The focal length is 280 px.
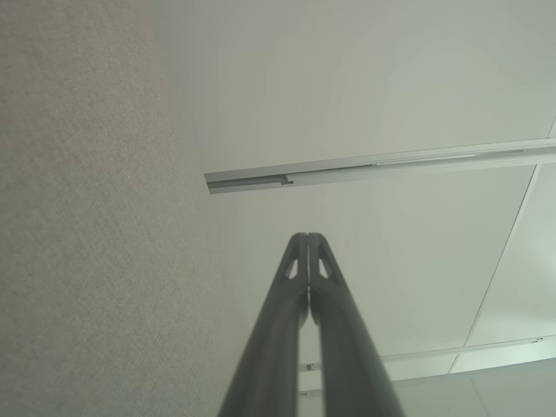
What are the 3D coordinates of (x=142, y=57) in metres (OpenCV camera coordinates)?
(-0.135, -0.152, 0.303)

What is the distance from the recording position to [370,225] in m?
0.864

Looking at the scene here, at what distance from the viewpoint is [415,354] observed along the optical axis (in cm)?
116.1

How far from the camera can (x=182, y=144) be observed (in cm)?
37.8

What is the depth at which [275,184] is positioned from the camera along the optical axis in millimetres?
836

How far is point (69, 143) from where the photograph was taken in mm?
198

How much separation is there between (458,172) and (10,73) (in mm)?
896

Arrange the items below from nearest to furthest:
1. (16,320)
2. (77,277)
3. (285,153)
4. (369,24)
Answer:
(16,320) < (77,277) < (369,24) < (285,153)

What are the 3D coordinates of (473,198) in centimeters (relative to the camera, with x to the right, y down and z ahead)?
(59.7, -3.3, 79.7)

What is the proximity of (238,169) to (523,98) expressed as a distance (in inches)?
30.56

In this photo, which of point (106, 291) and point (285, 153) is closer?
point (106, 291)

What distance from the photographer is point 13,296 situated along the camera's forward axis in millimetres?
156

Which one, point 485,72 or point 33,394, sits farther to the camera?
point 485,72

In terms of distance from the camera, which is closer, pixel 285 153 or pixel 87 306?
pixel 87 306

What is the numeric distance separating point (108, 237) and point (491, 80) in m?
0.850

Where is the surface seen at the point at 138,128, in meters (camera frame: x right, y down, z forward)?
(-0.128, -0.073, 0.279)

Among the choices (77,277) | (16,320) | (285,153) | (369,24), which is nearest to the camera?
(16,320)

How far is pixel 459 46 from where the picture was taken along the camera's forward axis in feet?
2.032

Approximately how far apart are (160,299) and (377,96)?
25.90 inches

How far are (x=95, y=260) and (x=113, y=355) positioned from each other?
75 millimetres

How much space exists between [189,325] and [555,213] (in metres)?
1.091

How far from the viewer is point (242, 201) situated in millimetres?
864

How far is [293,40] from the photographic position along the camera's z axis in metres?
0.619
